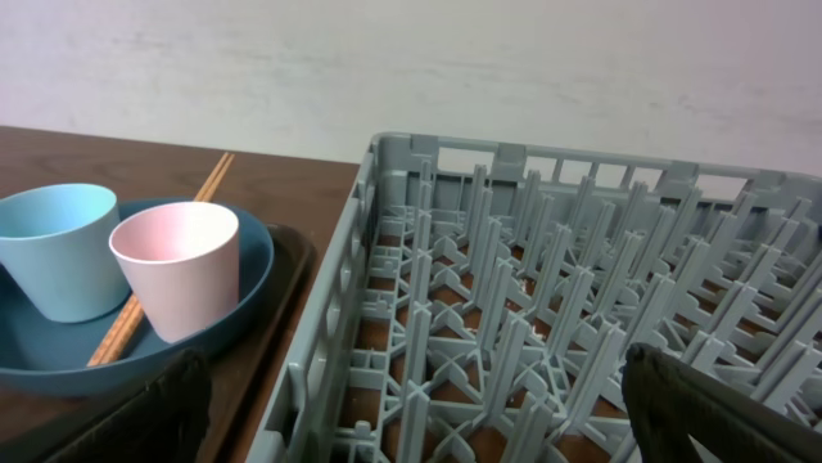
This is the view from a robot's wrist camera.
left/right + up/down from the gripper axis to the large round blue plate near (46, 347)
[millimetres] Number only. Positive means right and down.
(-251, 122)

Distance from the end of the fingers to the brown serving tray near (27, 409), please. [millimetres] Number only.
288

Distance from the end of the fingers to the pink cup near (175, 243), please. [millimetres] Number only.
270

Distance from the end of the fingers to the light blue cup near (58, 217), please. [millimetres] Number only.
333

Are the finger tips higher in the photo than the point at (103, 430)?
yes

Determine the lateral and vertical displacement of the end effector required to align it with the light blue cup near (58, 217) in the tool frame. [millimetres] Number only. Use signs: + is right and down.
(-258, 47)

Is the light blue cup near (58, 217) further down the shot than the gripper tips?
no

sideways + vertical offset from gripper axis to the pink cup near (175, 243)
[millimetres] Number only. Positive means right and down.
(-171, 64)

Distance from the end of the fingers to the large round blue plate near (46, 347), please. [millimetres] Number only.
319

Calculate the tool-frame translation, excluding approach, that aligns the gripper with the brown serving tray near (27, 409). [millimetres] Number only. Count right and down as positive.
(-231, 133)

